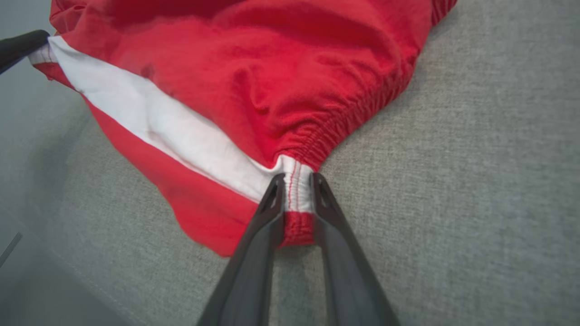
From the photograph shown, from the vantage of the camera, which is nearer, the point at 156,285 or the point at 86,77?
the point at 156,285

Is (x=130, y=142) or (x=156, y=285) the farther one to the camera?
(x=130, y=142)

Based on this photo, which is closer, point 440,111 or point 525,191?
point 525,191

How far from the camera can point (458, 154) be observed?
0.086 m

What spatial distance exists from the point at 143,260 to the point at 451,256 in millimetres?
146

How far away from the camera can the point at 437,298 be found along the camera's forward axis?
72 mm

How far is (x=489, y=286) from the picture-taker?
68 mm

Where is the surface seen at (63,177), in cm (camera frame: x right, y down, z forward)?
(-20.0, 1.4, 18.9)

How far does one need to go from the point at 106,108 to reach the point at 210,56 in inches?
3.64

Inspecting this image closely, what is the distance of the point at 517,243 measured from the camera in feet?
0.227

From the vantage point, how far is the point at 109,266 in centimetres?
13.0

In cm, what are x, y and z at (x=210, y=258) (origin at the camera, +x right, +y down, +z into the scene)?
(-3.8, 4.7, 10.8)

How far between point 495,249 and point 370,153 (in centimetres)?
5.3

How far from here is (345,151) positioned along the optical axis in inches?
4.09

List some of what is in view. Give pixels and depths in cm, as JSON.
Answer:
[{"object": "gathered elastic waistband", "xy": [358, 119], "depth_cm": 10.4}]

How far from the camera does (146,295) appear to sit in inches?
4.45

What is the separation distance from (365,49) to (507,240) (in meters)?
0.095

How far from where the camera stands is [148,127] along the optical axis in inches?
5.62
